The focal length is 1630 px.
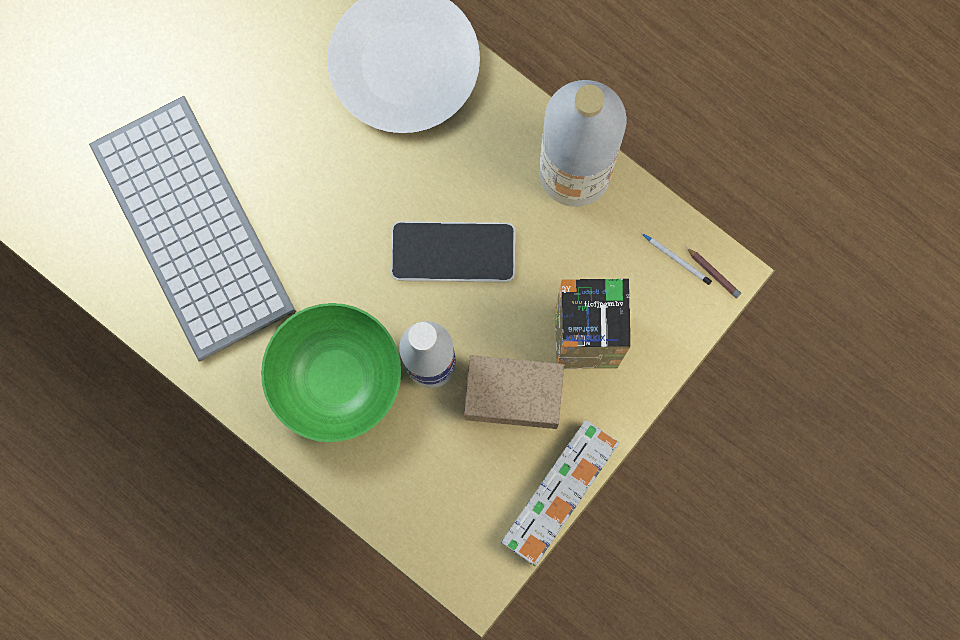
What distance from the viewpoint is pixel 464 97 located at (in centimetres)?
197.1

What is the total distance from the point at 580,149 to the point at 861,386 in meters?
1.111

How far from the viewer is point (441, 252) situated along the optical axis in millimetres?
1957

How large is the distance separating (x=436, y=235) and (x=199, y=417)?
862mm

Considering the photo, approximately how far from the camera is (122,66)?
200.5 cm

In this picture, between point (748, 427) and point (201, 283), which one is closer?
point (201, 283)

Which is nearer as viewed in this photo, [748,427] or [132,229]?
[132,229]

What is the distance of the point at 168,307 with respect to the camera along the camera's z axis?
195.9 centimetres

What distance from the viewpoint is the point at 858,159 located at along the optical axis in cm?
272.7

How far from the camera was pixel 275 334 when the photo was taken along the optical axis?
189.6 cm

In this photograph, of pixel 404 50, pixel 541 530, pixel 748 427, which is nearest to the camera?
pixel 541 530

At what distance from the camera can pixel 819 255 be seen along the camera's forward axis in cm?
270.3

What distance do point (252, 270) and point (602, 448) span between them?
0.468 m

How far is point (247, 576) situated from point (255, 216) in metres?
0.859

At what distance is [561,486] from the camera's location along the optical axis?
188.2cm

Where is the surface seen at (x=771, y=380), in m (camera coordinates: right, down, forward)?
(0.479, 0.099, 2.673)

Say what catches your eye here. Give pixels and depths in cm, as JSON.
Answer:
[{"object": "box", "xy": [592, 323], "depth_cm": 175.3}, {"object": "bottle", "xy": [428, 354], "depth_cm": 175.3}]

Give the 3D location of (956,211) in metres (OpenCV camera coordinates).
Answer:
(0.794, -0.181, 2.712)
